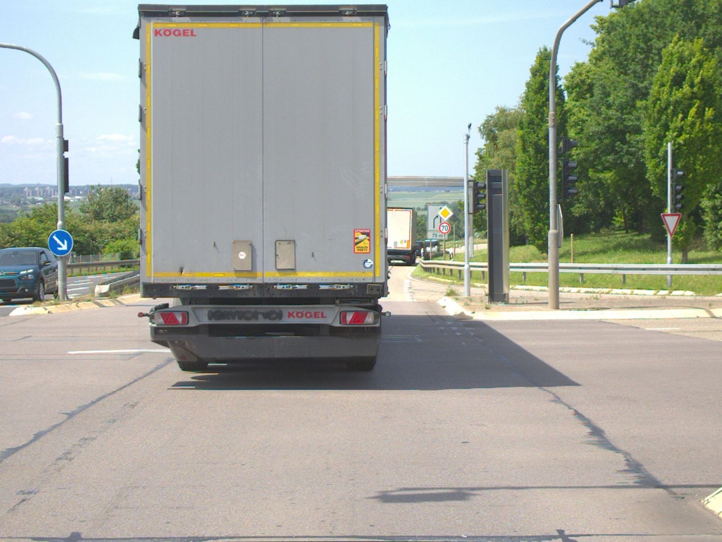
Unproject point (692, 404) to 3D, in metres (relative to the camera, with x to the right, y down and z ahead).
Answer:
(3.27, 1.31, 15.29)

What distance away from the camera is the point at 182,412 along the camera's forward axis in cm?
1428

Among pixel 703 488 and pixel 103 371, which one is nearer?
pixel 703 488

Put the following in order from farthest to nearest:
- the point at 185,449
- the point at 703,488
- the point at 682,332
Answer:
the point at 682,332
the point at 185,449
the point at 703,488

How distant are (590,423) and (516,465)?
9.13 feet

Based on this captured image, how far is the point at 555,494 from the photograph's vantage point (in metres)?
9.58

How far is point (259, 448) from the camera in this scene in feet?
38.5

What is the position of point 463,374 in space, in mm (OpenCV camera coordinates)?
(1257, 1259, 18929)

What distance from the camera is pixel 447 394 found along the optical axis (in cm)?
1607

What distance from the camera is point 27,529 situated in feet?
27.6

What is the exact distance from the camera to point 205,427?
13044 mm

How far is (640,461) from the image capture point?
11.1m

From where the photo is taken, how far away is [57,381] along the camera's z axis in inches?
680

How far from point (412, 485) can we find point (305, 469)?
1018 mm

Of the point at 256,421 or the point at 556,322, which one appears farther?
the point at 556,322

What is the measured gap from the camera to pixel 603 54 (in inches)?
3040

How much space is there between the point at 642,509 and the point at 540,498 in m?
0.66

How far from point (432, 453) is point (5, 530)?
4.00 meters

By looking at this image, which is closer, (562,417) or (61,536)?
(61,536)

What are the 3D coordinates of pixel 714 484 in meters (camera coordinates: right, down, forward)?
(2.28, 1.37, 10.02)

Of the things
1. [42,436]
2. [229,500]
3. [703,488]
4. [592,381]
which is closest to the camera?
[229,500]

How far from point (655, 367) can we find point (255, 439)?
8953 millimetres

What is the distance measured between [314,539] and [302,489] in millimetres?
1617
